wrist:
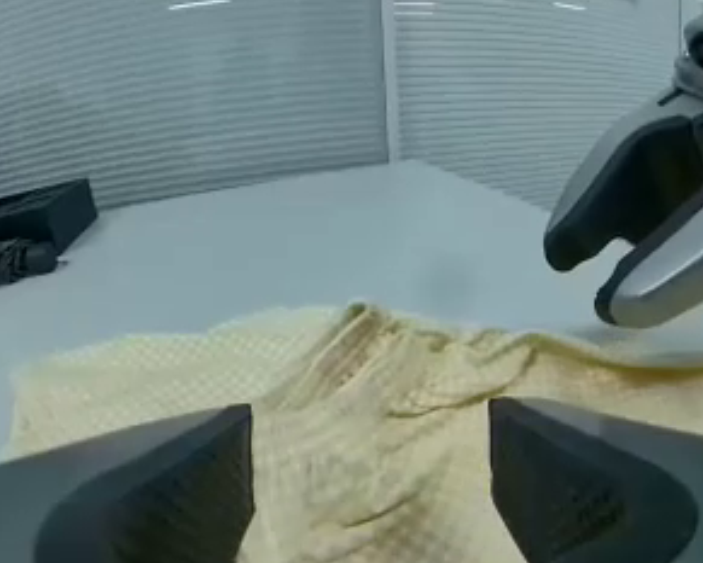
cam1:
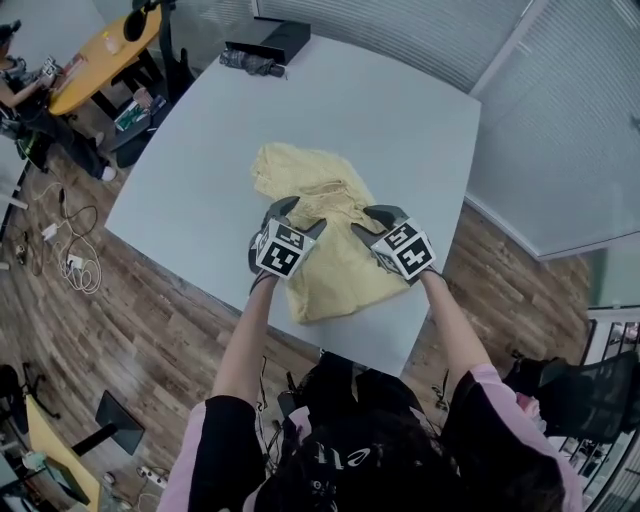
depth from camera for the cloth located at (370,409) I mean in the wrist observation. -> 19.8 cm.
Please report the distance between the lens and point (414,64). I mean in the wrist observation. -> 76.5 cm.
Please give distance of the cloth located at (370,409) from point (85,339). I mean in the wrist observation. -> 27.2 cm.
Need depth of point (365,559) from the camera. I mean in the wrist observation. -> 13.9 cm.
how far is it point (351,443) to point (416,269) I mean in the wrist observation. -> 21.7 cm.
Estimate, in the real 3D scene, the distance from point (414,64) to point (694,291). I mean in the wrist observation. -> 84.9 cm.
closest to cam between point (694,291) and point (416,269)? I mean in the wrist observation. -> Point (694,291).
